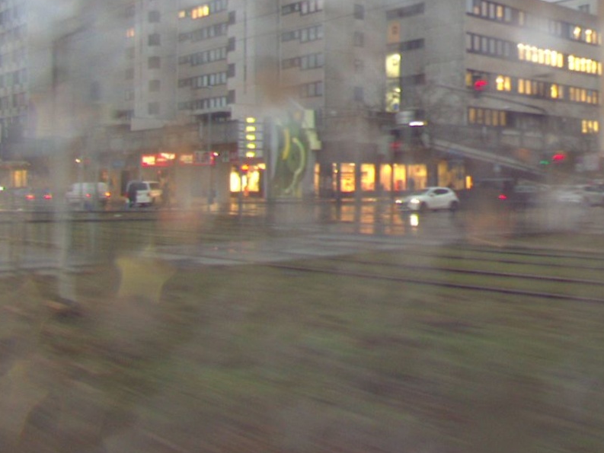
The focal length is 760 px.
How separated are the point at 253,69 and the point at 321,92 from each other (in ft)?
24.1

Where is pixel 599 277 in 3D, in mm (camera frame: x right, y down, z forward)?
(4607, 818, 11372)

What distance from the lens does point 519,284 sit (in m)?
11.1

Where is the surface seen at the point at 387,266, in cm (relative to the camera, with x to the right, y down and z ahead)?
(162, 75, 1446)

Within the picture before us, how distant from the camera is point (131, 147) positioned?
77.8m

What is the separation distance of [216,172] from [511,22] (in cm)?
3308

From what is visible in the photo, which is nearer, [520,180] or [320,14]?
[520,180]

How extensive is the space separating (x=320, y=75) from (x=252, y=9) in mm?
11177

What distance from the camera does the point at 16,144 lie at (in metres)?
77.4

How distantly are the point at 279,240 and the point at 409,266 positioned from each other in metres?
8.91

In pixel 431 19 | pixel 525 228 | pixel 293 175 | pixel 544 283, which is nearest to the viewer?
pixel 544 283

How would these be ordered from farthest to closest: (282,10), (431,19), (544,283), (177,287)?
(282,10) → (431,19) → (177,287) → (544,283)

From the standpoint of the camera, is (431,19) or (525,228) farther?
(431,19)

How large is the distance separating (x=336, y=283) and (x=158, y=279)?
118 inches

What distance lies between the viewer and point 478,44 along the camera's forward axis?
71706 mm

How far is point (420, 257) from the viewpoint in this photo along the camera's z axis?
1605cm

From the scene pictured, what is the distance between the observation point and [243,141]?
5274 centimetres

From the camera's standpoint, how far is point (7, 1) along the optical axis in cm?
880

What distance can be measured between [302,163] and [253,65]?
26.5 metres

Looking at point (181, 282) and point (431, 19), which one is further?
point (431, 19)

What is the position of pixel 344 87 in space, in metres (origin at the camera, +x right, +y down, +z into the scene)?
(4.23, -13.49, 76.17)

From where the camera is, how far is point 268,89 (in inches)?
3190

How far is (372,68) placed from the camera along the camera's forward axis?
7827 centimetres
